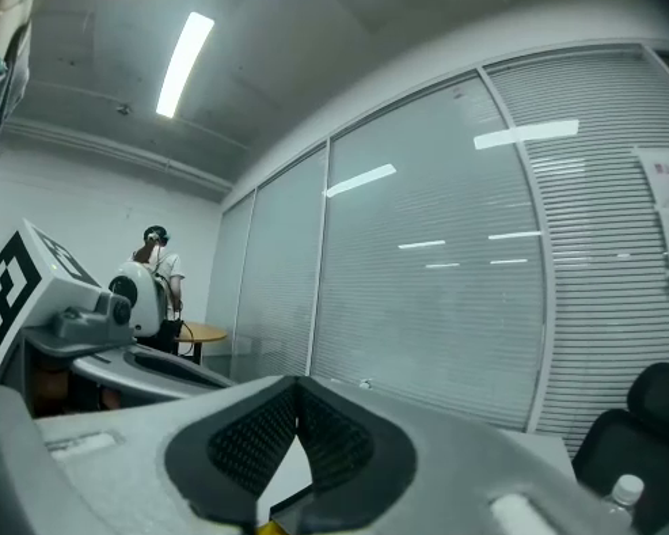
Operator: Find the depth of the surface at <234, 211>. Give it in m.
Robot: 2.58 m.
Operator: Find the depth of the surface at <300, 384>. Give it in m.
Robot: 0.10 m.
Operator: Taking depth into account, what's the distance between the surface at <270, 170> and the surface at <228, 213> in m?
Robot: 1.12 m.
